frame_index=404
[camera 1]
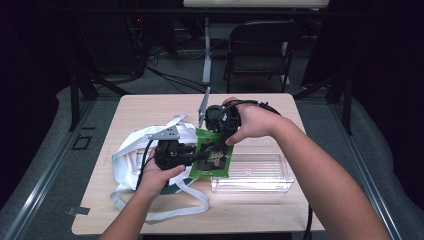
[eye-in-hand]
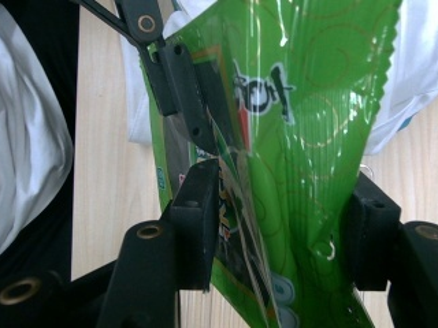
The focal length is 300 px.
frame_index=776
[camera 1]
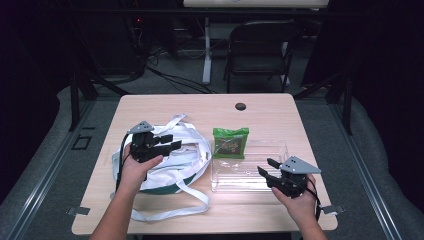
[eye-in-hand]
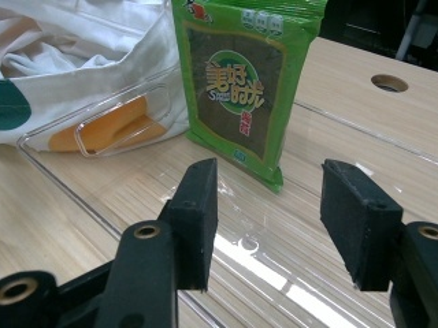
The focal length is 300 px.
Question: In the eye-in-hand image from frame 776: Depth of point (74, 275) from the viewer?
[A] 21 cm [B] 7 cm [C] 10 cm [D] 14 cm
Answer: [A]

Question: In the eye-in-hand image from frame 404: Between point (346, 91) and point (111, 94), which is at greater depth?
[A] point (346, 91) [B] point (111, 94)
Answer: [B]

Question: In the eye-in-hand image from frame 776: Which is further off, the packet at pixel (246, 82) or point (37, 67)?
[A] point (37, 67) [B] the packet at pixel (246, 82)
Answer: [A]

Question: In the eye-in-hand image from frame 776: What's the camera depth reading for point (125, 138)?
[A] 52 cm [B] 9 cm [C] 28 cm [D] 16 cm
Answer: [C]

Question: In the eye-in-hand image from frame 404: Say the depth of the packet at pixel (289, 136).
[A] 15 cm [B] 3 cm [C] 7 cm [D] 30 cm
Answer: [C]

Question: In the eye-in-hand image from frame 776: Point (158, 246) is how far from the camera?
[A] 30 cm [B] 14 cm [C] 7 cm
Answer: [C]

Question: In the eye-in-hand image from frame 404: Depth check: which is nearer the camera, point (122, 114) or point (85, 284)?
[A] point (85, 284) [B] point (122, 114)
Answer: [A]

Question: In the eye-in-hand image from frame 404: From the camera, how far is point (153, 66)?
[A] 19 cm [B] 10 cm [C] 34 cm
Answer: [B]

